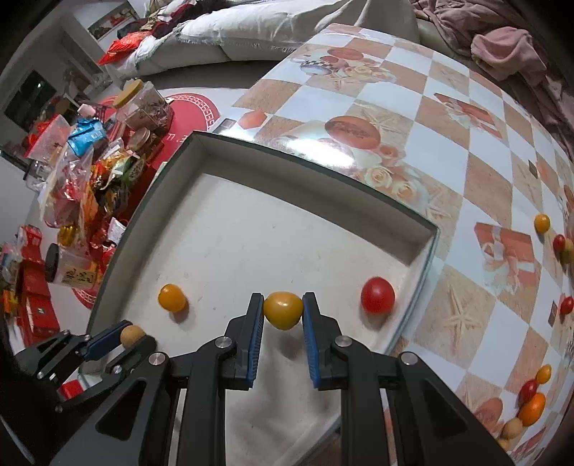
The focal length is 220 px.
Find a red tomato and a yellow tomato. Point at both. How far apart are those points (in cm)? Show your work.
Red tomato: pixel (377, 294), depth ≈ 12.0 cm
Yellow tomato: pixel (283, 310), depth ≈ 10.9 cm
Offset across the image ≈ 5.6 cm
Depth offset = 12.0 − 10.9 = 1.1 cm
Total distance = √(offset across the image² + depth offset²) = √(5.6² + 1.1²) = 5.7 cm
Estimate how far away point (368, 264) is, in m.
0.143
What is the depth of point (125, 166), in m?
0.399
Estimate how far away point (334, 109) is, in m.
0.188
